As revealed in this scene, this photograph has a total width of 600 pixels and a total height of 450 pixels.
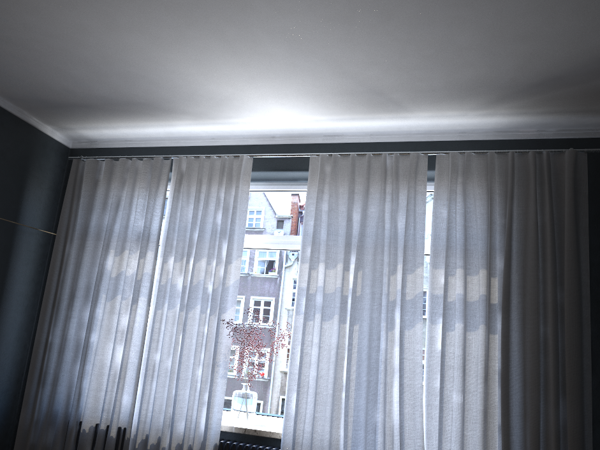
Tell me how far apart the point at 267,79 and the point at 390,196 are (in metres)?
1.14

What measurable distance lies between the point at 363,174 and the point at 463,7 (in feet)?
4.87

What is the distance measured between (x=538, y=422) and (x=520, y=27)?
2171 millimetres

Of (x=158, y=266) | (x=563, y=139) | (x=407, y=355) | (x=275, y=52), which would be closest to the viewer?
(x=275, y=52)

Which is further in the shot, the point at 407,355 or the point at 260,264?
the point at 260,264

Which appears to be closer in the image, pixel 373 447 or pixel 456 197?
pixel 373 447

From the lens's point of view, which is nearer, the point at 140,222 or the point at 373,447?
the point at 373,447

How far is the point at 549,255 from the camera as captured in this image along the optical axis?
3.46m

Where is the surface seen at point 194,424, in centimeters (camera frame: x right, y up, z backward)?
(-71, -135, -382)

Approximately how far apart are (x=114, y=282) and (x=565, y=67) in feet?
11.0

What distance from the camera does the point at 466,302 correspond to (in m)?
3.53

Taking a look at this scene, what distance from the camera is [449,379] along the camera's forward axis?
135 inches

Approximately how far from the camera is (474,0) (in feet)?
8.67

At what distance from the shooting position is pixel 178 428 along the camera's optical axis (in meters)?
3.82

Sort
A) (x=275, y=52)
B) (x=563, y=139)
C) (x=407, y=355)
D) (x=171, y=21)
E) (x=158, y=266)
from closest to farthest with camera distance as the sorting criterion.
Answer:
(x=171, y=21)
(x=275, y=52)
(x=407, y=355)
(x=563, y=139)
(x=158, y=266)

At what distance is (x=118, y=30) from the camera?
3164 millimetres

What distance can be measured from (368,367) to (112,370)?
188 centimetres

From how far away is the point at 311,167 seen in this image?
4095mm

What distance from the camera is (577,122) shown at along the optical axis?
3.72 m

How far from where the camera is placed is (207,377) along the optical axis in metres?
3.87

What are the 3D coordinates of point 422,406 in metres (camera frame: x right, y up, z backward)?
(0.75, -1.12, -3.46)

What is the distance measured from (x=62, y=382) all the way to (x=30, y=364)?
295 mm

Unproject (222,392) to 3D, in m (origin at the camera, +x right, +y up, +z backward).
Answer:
(-0.53, -1.14, -3.85)
